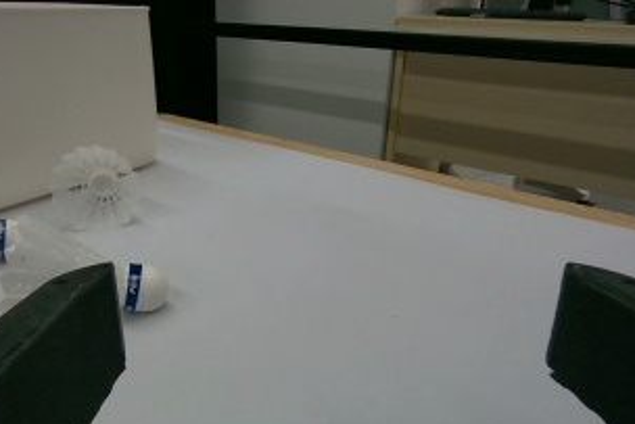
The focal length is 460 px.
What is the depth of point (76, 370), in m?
0.08
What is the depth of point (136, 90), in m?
0.42
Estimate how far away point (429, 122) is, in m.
1.45
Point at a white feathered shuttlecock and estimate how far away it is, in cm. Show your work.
Pixel: (92, 176)
Endpoints: (93, 147), (93, 228)
Size in the image = 228 - 147 = 81 px
Actual size ≈ 6.2 cm
Distance from the camera = focal length × actual size / size in the image = 460 × 6.2 / 81 = 35.2 cm
